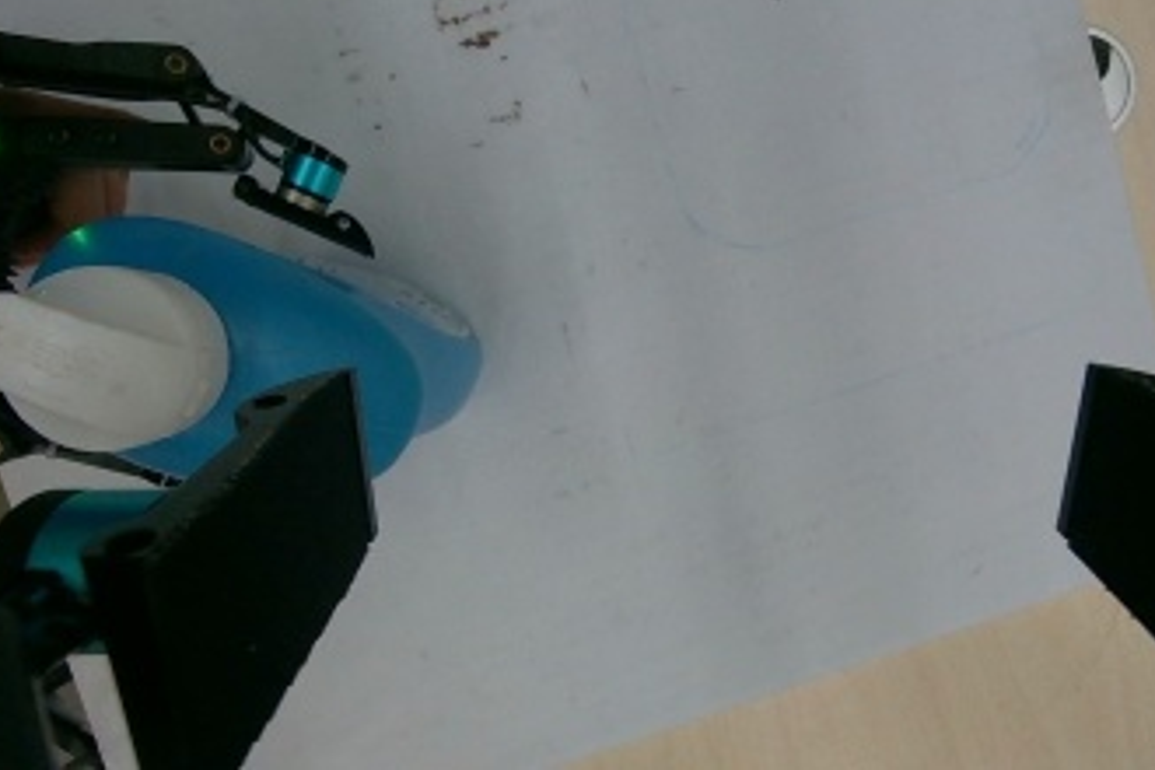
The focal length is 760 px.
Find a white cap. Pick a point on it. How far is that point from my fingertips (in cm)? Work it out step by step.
Where the fingertips would meet: at (692, 393), depth ~ 11.2 cm
White cap: at (99, 348), depth ~ 14.8 cm
Ahead = object depth - fingertip depth = 14.8 - 11.2 = 3.6 cm
Right of the fingertips ~ -11.3 cm
Down from the fingertips ~ -0.7 cm
Straight-line distance = sqrt(ahead**2 + right**2 + down**2) = sqrt(3.6**2 + (-11.3)**2 + (-0.7)**2) = 11.9 cm
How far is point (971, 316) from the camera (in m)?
0.34
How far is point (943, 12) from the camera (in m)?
0.34
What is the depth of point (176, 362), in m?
0.15
